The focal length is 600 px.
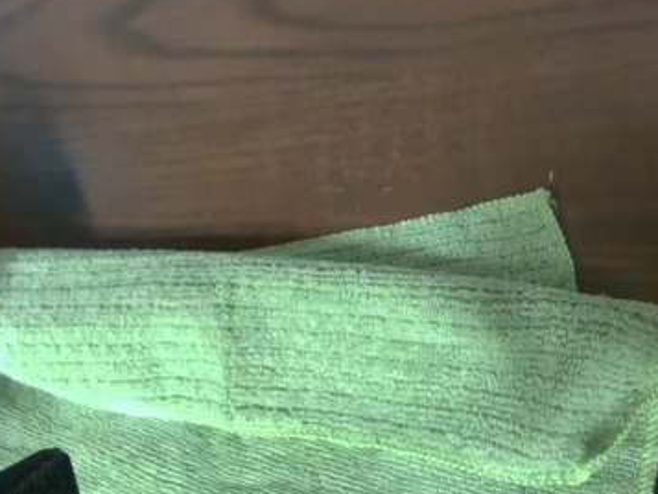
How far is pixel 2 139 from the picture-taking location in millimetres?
350

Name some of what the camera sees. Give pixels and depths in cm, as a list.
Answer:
- strip (308, 362): 20.6 cm

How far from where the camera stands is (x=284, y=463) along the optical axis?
0.714 feet

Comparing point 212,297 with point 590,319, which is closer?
point 590,319

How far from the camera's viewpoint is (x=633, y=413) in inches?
6.54

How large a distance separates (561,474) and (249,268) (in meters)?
0.123

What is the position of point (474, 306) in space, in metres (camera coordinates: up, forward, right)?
(-0.019, 0.186, 0.046)

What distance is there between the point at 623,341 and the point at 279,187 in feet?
0.497

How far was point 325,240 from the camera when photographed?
0.244 m

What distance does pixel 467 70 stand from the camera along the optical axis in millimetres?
241

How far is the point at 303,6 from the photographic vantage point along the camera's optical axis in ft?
0.940

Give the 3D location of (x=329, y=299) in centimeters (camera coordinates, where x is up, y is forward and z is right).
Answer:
(-1.8, 20.4, 0.0)

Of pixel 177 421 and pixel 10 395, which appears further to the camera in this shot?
pixel 10 395

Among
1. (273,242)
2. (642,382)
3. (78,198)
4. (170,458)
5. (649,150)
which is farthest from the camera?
(78,198)

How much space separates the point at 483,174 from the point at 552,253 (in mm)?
41

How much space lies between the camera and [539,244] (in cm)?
20.8

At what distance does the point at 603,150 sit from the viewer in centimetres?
20.9
